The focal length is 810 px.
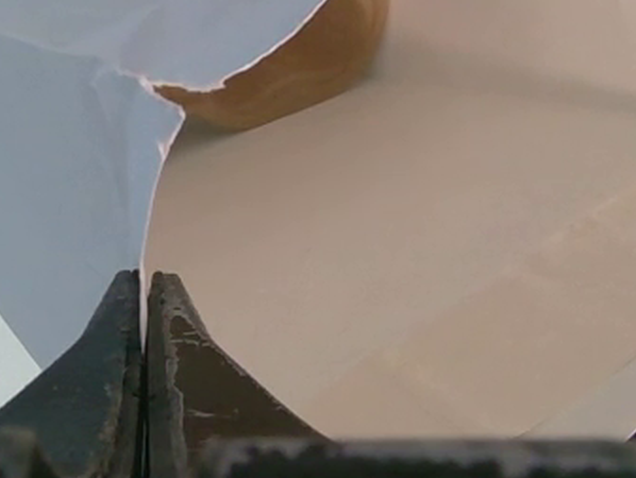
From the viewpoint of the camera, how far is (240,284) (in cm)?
28.1

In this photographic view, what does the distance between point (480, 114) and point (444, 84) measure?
30 mm

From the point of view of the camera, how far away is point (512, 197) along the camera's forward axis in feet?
0.962

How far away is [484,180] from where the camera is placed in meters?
0.303

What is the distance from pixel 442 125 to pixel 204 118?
0.355ft

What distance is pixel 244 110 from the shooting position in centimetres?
36.7

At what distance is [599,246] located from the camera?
0.267m

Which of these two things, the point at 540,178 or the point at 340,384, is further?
the point at 540,178

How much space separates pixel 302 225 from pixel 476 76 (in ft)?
0.333

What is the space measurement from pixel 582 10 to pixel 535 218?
0.255 feet

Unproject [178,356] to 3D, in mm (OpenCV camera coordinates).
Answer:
(-18, 14, 100)

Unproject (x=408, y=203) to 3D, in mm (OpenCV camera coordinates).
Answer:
(31, -13, 303)

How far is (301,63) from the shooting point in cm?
36.7

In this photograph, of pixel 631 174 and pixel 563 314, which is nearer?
pixel 563 314

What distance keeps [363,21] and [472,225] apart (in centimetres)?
12.8

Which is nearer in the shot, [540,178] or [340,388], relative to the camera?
[340,388]

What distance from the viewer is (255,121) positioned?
37.3 cm

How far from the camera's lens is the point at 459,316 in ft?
0.844

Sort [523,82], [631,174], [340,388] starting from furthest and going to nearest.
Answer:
[523,82], [631,174], [340,388]

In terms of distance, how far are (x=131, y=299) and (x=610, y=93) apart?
0.767 ft

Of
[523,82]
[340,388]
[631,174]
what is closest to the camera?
[340,388]

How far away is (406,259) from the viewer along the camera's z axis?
0.280m

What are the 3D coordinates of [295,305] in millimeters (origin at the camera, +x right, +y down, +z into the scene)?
(-9, 21, 269)
